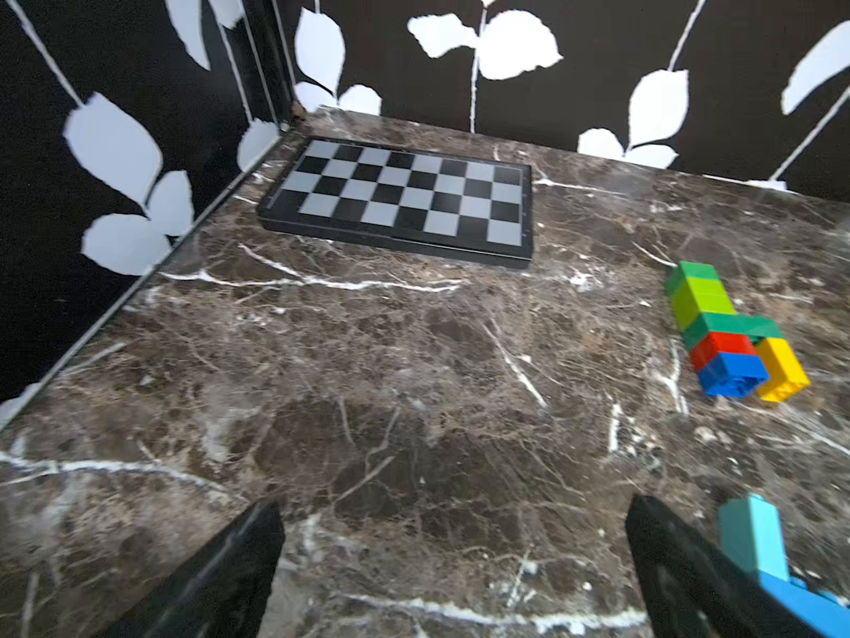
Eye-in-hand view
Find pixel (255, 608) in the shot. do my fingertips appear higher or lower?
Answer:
Higher.
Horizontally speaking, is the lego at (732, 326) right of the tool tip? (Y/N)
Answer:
Y.
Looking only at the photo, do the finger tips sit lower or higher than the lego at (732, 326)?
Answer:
Lower.
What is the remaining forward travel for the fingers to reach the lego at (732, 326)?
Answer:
199 mm.
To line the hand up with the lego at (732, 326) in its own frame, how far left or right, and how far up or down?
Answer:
Right by 239 mm, down by 59 mm.
